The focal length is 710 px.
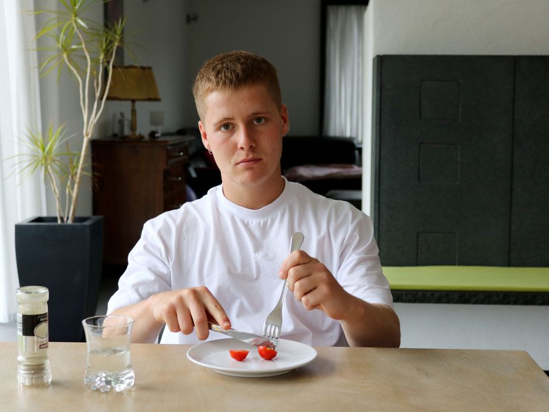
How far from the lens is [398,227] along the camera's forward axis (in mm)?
3041

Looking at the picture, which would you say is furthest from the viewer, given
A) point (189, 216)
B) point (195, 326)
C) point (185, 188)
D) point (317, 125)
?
point (317, 125)

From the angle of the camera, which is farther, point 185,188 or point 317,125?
point 317,125

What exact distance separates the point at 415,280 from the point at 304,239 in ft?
4.26

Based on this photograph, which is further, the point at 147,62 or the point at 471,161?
the point at 147,62

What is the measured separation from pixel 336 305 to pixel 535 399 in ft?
1.27

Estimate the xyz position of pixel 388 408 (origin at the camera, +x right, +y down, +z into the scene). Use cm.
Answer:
(16, 28, 99)

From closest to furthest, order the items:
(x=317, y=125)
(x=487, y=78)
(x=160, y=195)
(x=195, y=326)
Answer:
(x=195, y=326) → (x=487, y=78) → (x=160, y=195) → (x=317, y=125)

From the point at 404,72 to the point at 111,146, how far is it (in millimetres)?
2649

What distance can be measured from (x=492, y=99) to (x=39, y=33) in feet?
7.11

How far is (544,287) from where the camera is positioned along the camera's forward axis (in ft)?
8.78

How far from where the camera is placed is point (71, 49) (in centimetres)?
357

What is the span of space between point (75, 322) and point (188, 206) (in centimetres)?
187

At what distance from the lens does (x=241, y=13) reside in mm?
9691

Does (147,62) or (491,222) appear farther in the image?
(147,62)

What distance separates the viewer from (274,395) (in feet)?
3.41

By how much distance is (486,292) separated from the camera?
2.70 m

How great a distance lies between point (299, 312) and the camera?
156 centimetres

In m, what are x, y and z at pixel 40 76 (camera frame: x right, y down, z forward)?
(-1.29, -0.71, 3.94)

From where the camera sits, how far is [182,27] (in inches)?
354

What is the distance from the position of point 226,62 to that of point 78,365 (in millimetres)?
731

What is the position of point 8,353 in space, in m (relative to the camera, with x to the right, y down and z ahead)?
(-0.47, 0.26, 1.25)

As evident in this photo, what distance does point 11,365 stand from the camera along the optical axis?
1181mm
